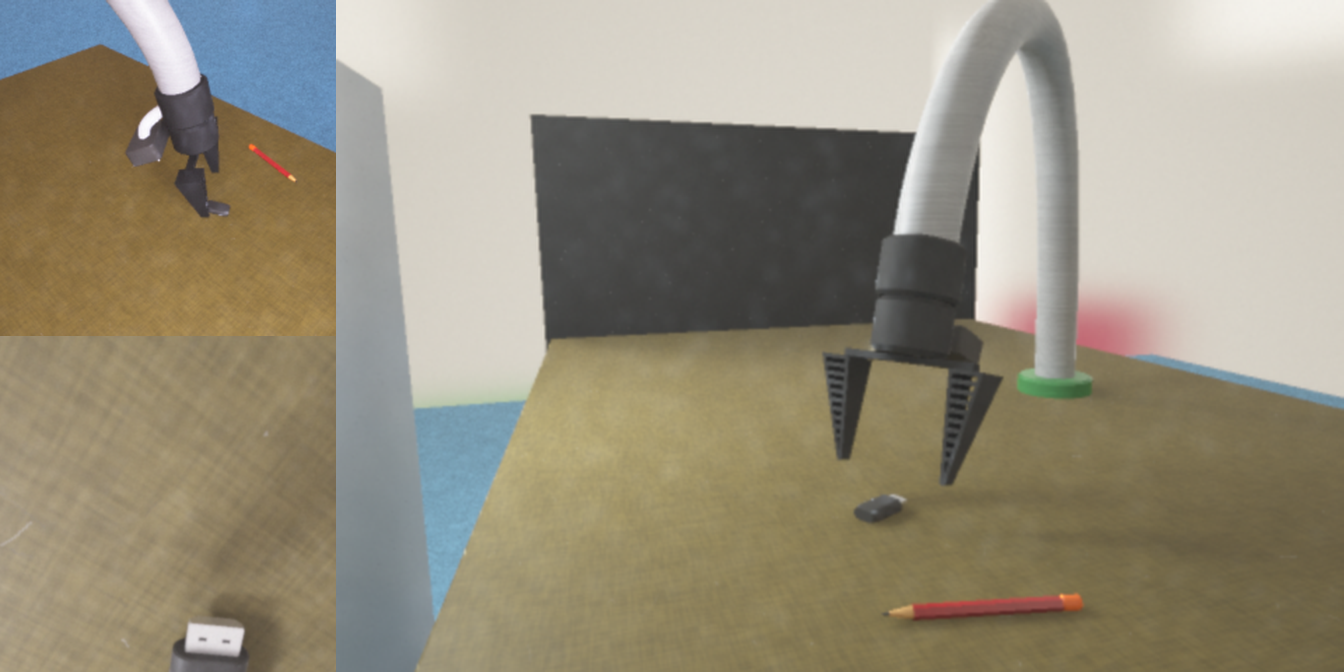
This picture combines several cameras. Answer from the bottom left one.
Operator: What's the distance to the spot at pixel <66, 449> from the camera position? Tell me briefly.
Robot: About 10.0 cm.
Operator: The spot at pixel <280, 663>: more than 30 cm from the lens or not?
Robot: No
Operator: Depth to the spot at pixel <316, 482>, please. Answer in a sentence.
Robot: It's roughly 10.0 cm from the lens.
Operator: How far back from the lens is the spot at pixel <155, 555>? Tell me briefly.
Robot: Approximately 10.7 cm.
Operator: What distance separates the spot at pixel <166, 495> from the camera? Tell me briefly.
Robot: 10.2 cm from the camera.
